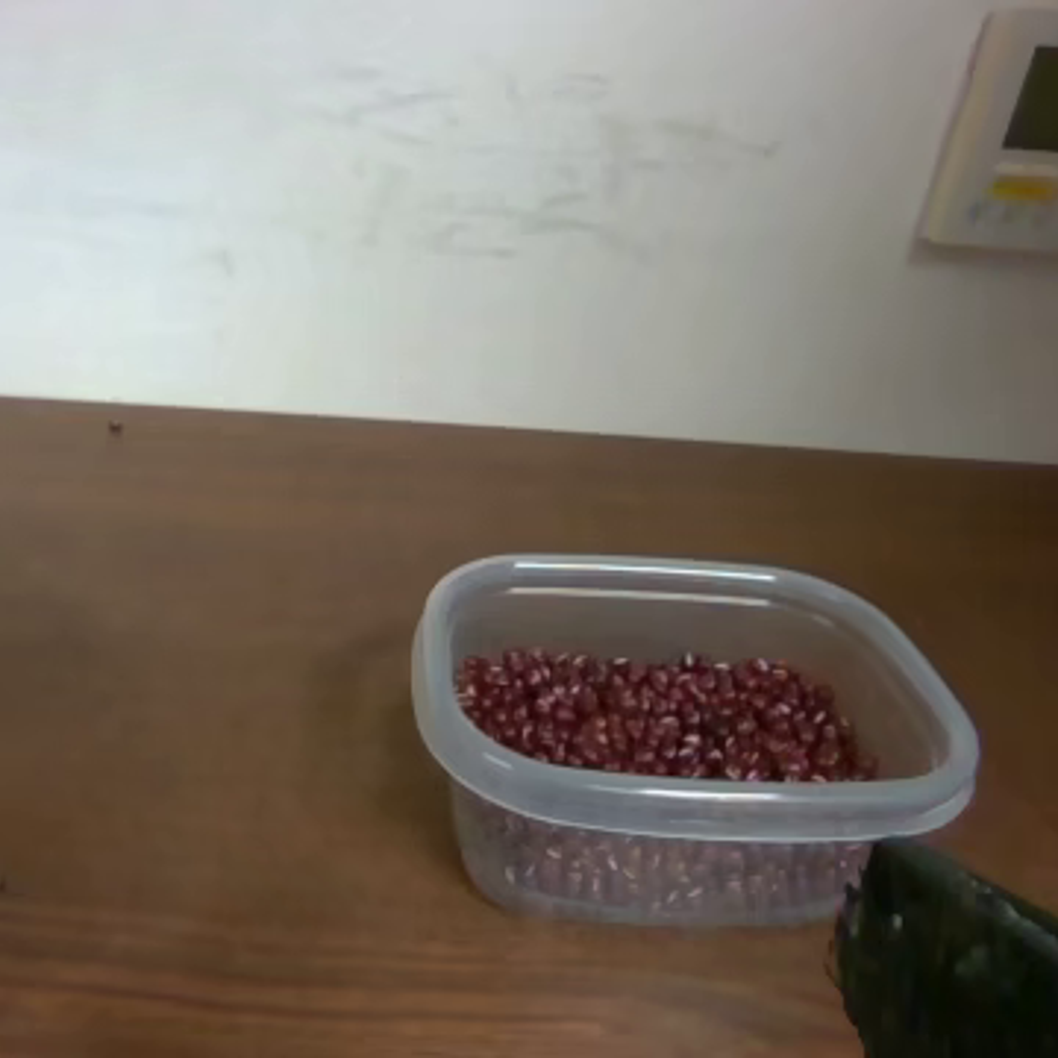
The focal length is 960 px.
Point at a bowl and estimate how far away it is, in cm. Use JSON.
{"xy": [603, 847], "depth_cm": 26.4}
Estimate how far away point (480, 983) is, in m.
0.276
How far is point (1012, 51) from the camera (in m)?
0.507
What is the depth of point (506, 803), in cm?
24.9
